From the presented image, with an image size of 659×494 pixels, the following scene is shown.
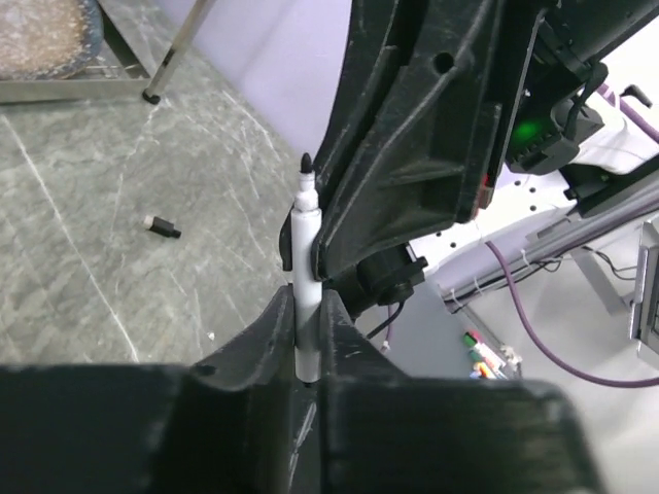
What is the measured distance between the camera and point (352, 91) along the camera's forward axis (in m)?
0.137

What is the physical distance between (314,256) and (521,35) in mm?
112

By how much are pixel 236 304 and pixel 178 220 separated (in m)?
0.119

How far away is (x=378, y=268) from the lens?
50.3 centimetres

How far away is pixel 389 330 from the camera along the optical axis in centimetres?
64.4

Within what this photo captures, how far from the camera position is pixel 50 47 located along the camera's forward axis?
42.4 centimetres

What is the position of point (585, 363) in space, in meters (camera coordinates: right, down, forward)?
(0.633, 0.281, 0.981)

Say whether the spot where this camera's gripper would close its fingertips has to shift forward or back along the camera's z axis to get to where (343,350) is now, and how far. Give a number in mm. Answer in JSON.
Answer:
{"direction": "back", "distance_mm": 63}

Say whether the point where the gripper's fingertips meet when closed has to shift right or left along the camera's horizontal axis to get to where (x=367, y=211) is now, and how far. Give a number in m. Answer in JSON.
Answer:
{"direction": "right", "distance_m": 0.019}

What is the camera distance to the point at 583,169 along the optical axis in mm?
448

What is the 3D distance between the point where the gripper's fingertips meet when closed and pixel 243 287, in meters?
0.353

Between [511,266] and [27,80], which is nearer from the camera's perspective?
[27,80]

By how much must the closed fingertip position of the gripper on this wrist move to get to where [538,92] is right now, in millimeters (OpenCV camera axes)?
(131, -112, 88)

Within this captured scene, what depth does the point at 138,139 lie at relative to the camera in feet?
1.615

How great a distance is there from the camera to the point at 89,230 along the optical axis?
0.387 meters

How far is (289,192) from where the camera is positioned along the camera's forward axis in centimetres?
66.6

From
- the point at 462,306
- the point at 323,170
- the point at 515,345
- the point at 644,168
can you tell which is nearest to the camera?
the point at 323,170

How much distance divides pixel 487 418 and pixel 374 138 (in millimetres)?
109

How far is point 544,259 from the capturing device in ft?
2.444

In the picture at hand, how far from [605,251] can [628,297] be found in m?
0.091

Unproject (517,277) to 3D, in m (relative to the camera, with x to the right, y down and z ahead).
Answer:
(0.368, 0.054, 0.779)

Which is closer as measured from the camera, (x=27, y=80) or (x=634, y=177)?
(x=27, y=80)

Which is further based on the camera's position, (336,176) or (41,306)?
(41,306)

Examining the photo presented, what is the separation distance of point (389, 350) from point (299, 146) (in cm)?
74.0

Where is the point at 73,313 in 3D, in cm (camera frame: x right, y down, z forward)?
(-21.6, 5.4, 33.9)

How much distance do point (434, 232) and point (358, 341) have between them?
8.3 centimetres

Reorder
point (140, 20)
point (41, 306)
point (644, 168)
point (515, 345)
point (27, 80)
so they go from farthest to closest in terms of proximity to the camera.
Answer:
point (515, 345), point (140, 20), point (644, 168), point (27, 80), point (41, 306)
